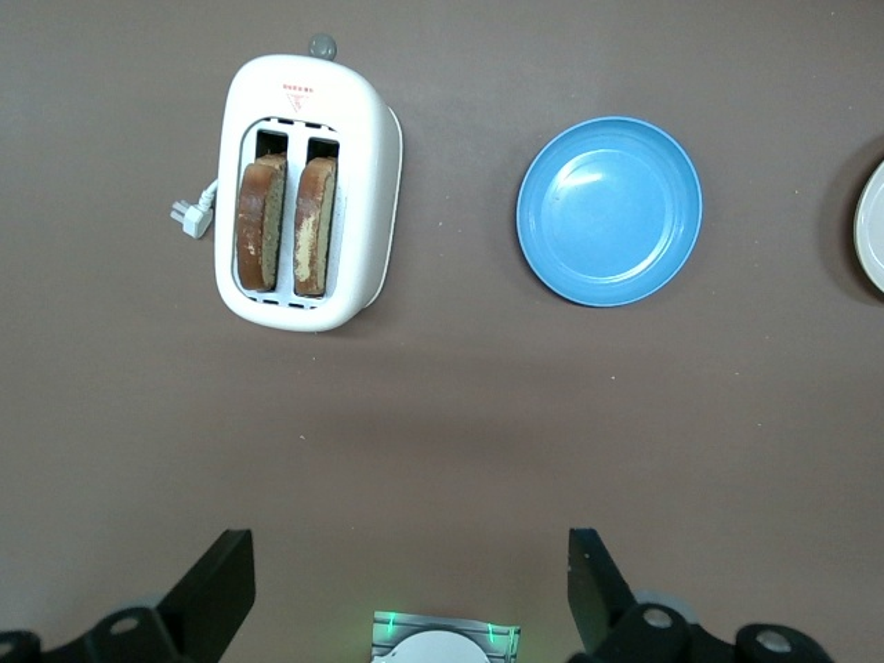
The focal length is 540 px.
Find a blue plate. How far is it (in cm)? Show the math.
Pixel: (609, 213)
Edges: (609, 118), (609, 305)
Apparent size = 305 - 118 = 187 px
Real size ≈ 19.7 cm
Distance from the camera = focal length · real size / apparent size = 540 · 19.7 / 187 = 56.9 cm
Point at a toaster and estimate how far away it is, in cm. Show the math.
Pixel: (301, 107)
Edges: (293, 330), (320, 60)
Apparent size = √((320 - 293)² + (330 - 60)²) = 271 px
Real size ≈ 21.7 cm
Distance from the camera = focal length · real size / apparent size = 540 · 21.7 / 271 = 43.2 cm
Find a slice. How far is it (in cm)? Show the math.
Pixel: (321, 173)
Edges: (306, 294), (319, 158)
Apparent size = √((319 - 306)² + (294 - 158)²) = 137 px
Real size ≈ 10.4 cm
Distance from the camera = focal length · real size / apparent size = 540 · 10.4 / 137 = 41.0 cm
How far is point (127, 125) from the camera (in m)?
0.57
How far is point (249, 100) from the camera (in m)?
0.41
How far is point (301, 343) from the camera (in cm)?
62.5
